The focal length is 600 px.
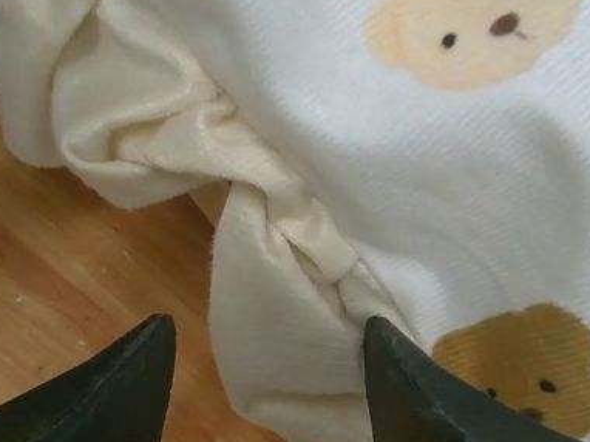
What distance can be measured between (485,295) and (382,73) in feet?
0.168

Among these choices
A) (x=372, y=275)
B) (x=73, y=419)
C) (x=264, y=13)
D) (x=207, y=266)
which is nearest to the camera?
(x=73, y=419)

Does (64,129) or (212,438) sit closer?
(64,129)

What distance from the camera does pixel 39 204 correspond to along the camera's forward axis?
24.6 cm

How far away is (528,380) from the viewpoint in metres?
0.126

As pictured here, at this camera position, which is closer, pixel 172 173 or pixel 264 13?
pixel 264 13

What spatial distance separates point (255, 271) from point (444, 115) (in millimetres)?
52

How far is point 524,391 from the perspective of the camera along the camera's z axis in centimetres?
12.7

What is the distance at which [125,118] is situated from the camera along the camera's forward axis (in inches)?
5.15

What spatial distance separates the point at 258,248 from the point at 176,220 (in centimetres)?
14.5

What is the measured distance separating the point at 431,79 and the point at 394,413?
62 mm

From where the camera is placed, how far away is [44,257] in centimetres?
24.1

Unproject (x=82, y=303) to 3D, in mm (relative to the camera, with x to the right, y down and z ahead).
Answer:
(-86, 34, 242)

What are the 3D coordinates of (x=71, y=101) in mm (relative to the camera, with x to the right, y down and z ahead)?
(-51, -27, 139)

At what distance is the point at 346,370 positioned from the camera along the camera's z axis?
0.141 meters

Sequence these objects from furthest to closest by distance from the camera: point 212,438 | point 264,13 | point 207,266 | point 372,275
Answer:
point 207,266, point 212,438, point 372,275, point 264,13

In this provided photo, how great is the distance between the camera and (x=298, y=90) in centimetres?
11.3

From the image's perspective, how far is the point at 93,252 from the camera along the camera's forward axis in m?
0.249

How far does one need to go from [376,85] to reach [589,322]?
6.5 cm

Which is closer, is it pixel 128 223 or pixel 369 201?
pixel 369 201

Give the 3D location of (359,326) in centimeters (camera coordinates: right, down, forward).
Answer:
(1.5, 2.5, 13.8)

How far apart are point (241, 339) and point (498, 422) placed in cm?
7.5

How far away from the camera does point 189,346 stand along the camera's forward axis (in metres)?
0.254
